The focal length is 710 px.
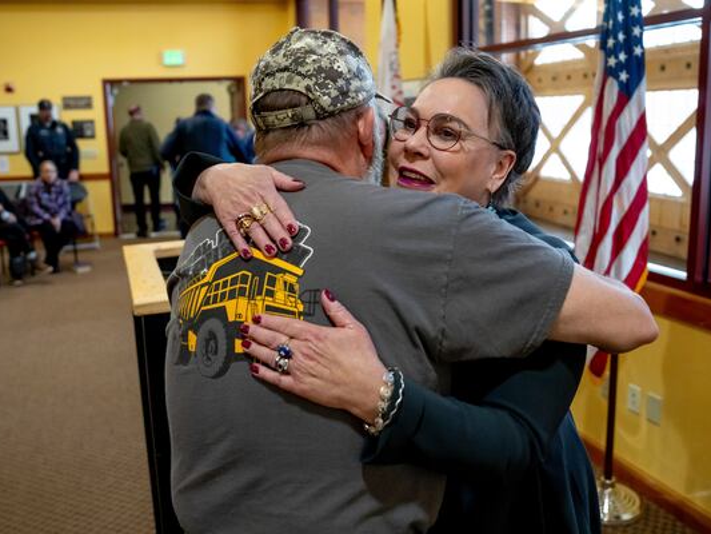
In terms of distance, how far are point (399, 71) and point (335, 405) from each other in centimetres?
385

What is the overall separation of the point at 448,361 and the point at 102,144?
8712 millimetres

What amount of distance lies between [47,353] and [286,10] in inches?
235

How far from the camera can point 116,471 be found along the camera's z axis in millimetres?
3032

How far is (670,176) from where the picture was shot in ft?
9.82

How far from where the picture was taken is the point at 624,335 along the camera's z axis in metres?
0.88

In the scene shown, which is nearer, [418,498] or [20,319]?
[418,498]

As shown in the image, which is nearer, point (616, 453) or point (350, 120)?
point (350, 120)

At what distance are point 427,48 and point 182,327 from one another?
4.01m

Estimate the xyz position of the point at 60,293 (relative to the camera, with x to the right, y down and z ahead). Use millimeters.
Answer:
(-2611, 230, 6213)

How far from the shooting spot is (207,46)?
8958 mm

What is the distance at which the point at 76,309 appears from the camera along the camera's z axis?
18.6 feet

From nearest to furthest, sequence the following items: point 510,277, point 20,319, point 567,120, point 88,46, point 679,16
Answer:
1. point 510,277
2. point 679,16
3. point 567,120
4. point 20,319
5. point 88,46

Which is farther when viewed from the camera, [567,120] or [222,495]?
[567,120]

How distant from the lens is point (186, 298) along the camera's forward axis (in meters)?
0.98

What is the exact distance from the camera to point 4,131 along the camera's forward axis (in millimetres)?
8526

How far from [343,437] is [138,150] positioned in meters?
8.50

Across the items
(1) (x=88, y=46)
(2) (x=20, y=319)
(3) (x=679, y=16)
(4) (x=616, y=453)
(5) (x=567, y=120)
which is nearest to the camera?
(3) (x=679, y=16)

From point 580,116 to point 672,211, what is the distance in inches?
42.5

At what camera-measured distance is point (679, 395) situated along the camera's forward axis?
256 cm

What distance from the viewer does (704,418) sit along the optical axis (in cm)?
245

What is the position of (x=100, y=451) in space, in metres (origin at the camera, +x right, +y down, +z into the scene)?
(-1.17, 0.85, 3.22)

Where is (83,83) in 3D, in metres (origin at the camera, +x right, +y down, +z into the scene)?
(-3.36, -2.26, 8.66)
